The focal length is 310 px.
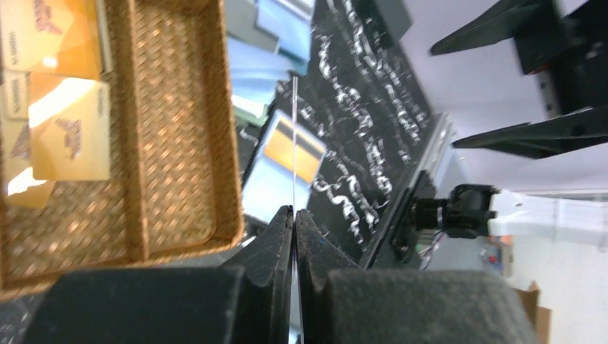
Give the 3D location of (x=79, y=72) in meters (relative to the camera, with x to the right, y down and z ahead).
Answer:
(-0.187, -0.088, 0.261)

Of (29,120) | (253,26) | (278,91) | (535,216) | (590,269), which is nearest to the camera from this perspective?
(29,120)

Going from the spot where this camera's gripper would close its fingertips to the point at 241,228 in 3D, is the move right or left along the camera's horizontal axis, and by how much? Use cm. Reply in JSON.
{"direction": "left", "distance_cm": 5.1}

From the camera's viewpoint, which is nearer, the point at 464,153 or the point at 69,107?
the point at 69,107

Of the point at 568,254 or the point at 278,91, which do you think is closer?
the point at 278,91

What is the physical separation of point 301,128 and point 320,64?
0.416ft

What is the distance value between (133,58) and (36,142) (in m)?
0.100

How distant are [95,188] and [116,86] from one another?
9.6 centimetres

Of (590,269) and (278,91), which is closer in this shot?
(278,91)

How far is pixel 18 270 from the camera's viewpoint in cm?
23.2

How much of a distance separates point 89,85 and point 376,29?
50.0cm

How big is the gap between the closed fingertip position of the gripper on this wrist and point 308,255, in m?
0.065

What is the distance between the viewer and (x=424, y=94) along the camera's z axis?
699 millimetres

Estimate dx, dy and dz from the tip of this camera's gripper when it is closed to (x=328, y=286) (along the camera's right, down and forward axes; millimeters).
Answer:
(6, -5, -114)

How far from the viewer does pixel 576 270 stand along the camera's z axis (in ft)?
6.957

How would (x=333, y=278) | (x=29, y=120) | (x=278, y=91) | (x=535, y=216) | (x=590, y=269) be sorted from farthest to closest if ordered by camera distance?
1. (x=590, y=269)
2. (x=535, y=216)
3. (x=278, y=91)
4. (x=29, y=120)
5. (x=333, y=278)

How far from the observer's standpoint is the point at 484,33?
260 millimetres

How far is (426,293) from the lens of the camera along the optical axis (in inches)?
1.25

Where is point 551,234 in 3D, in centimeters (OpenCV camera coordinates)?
(38.0, 9.0, 45.9)

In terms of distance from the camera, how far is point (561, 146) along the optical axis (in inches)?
9.48

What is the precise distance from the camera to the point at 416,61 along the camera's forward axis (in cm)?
67.9

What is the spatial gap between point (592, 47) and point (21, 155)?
0.440 m

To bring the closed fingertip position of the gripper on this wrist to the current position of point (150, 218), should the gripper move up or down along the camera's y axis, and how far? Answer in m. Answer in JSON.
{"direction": "down", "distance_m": 0.024}

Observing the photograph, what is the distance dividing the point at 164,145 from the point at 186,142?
0.077 ft

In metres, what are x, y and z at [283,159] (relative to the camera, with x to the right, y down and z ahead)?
(-0.019, -0.020, 0.400)

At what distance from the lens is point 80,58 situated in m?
0.262

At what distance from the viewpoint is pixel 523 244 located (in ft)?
7.436
